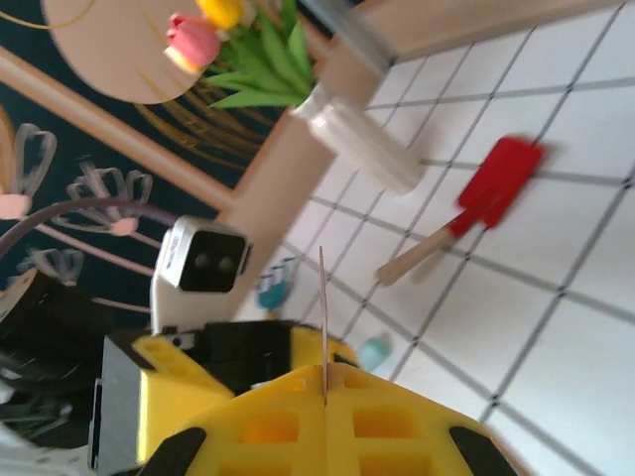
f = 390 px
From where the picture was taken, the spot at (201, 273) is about 0.24 metres away.
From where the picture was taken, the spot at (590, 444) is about 0.24 metres away.
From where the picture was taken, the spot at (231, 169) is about 0.75 metres away.
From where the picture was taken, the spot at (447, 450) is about 0.06 metres away.
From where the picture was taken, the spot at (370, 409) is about 0.07 metres away.
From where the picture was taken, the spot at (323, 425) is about 0.06 metres away.
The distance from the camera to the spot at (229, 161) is 0.74 metres.
